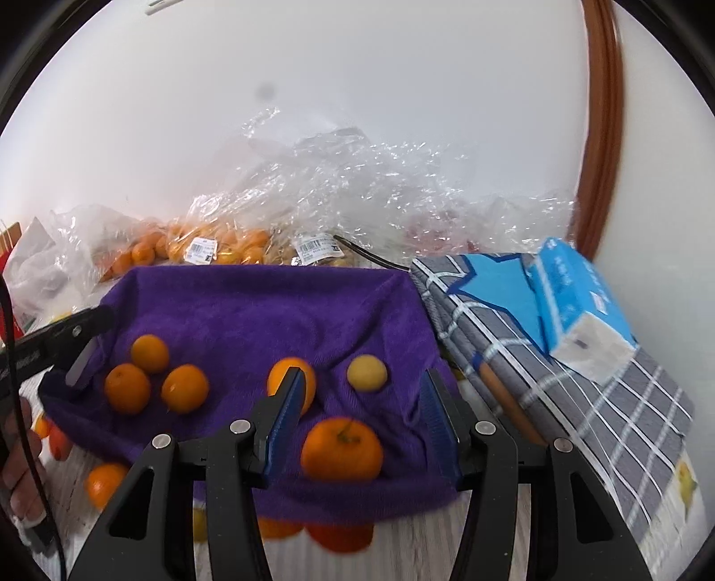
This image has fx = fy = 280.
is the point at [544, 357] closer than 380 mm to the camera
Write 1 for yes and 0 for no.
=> 1
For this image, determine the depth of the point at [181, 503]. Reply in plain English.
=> Relative to the camera, the point at [181, 503] sits at a depth of 48 mm.
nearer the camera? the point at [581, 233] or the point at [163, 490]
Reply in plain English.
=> The nearer to the camera, of the point at [581, 233] and the point at [163, 490], is the point at [163, 490].
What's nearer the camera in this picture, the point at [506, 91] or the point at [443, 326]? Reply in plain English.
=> Measured from the camera, the closer of the point at [506, 91] and the point at [443, 326] is the point at [443, 326].
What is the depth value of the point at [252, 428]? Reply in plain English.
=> The z-distance from the camera to the point at [252, 428] is 73 mm.
